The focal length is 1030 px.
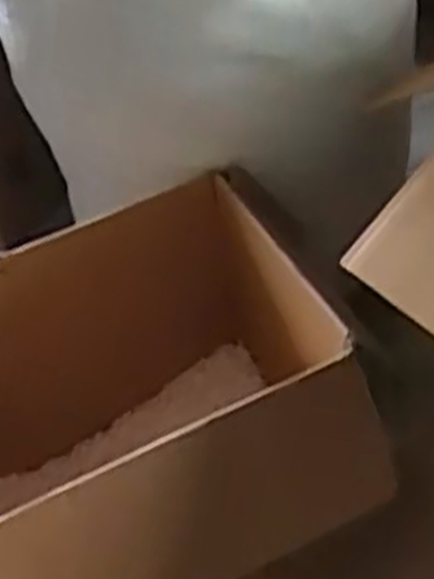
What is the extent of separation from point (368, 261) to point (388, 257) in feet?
0.049

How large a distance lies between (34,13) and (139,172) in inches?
8.21

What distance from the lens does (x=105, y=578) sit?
33.59 inches

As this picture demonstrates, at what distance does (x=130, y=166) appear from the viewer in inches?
46.25

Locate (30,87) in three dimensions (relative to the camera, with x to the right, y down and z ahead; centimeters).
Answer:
(-20.6, -22.5, 117.7)

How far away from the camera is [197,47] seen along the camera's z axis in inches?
38.63

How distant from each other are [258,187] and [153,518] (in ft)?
1.282

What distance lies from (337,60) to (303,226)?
21.5cm

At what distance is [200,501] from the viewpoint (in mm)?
870

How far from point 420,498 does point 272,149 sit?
1.305 feet

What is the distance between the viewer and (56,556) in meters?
0.828

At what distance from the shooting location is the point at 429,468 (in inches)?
42.21

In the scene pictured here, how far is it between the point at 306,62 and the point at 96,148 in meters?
0.318

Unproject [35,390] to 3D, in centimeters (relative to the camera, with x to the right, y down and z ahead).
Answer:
(-19.8, 11.2, 115.2)

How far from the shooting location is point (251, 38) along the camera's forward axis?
94.9 centimetres

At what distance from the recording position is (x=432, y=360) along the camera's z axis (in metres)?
1.073

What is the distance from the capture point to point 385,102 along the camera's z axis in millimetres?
921

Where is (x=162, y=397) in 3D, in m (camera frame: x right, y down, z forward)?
(-0.063, 0.127, 1.214)
